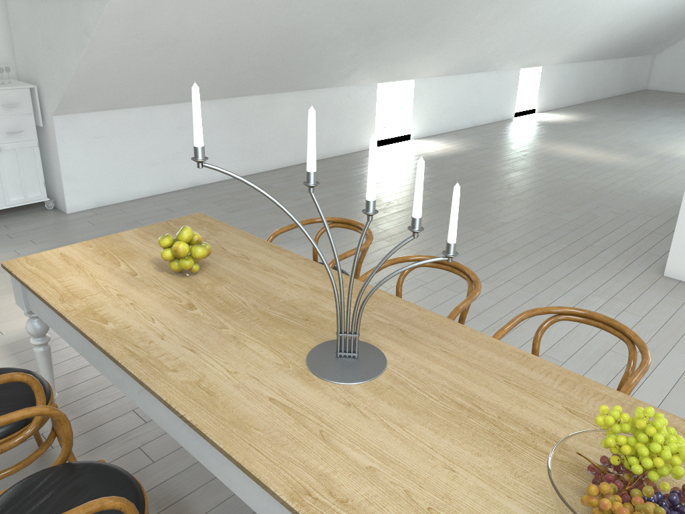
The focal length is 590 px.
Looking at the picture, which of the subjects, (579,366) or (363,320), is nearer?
(363,320)

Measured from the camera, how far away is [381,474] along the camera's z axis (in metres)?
1.47

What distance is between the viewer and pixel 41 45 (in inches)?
197

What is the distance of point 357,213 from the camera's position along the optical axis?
228 inches

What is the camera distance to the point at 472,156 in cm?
820

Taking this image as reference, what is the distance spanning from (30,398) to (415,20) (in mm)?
5729

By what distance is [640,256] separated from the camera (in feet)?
16.3

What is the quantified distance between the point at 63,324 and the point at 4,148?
3.61m

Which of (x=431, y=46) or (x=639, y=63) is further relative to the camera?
(x=639, y=63)

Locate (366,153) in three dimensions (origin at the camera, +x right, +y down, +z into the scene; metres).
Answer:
(0.34, -1.18, 8.17)

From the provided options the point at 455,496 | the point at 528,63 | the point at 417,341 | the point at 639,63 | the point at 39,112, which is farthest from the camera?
the point at 639,63

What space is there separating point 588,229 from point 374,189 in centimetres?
443

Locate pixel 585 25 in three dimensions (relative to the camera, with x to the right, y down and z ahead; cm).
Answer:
(411, -360, 1001)

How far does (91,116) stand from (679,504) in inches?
215

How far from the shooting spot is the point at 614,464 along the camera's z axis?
1.33 m

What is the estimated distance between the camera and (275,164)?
7245 millimetres

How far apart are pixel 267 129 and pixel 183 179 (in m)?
1.23

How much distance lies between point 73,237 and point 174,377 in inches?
143

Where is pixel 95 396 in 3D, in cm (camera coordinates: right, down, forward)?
(-125, 80, 301)

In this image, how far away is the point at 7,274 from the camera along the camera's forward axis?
14.1 ft

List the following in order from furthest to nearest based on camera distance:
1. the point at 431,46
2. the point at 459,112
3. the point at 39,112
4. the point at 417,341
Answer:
the point at 459,112, the point at 431,46, the point at 39,112, the point at 417,341

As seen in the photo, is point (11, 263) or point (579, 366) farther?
point (579, 366)

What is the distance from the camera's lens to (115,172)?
578 cm
